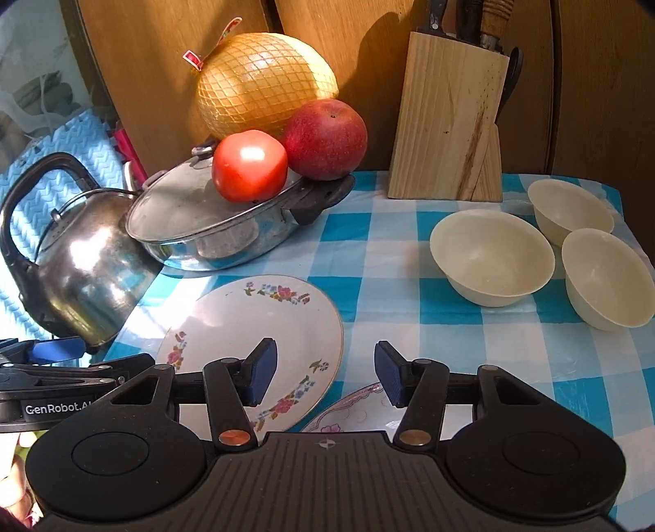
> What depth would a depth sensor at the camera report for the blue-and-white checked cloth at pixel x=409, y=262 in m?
The blue-and-white checked cloth at pixel x=409, y=262 has a depth from the camera of 0.303 m.
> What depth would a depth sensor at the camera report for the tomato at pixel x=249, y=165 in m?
The tomato at pixel x=249, y=165 has a depth from the camera of 0.236 m.
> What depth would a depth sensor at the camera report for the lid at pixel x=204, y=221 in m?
The lid at pixel x=204, y=221 has a depth from the camera of 0.273 m.
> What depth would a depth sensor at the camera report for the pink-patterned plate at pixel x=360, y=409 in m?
The pink-patterned plate at pixel x=360, y=409 has a depth from the camera of 0.178 m.
